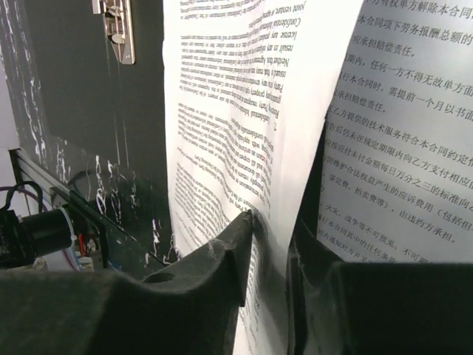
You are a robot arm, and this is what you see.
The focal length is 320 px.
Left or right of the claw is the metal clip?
Left
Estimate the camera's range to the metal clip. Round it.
28 centimeters
